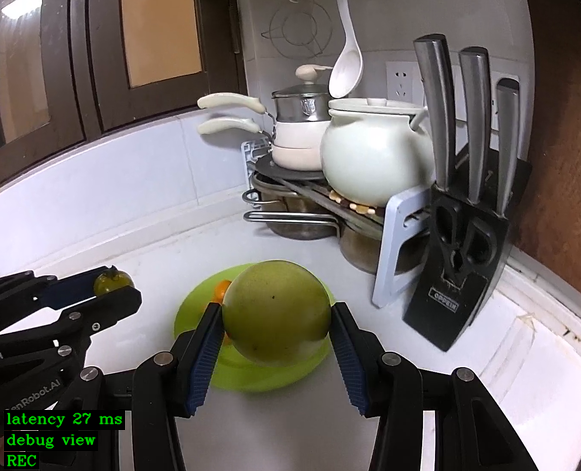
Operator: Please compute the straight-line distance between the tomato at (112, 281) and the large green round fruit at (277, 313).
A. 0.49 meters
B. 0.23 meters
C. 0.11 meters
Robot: C.
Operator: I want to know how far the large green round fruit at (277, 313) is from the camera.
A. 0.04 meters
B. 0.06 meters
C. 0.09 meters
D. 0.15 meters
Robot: C.
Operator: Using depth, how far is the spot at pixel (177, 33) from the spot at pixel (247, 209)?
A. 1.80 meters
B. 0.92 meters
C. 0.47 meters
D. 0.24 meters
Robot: C.
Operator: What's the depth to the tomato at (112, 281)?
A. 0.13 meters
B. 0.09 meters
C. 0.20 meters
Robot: A.
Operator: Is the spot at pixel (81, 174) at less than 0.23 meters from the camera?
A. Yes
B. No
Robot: B.
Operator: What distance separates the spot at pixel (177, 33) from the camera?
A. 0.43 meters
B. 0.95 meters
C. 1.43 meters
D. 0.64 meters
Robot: A.
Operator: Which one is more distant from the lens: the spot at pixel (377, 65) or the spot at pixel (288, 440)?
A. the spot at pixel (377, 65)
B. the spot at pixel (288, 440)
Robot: A.
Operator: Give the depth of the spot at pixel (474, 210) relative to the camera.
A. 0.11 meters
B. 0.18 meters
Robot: B.
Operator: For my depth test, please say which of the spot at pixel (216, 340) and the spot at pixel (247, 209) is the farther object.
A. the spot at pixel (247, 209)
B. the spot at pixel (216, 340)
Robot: A.
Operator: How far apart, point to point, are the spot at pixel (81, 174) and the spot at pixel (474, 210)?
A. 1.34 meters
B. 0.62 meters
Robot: B.
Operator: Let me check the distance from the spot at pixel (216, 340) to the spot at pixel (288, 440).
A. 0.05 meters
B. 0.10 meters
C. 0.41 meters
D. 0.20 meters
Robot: D.
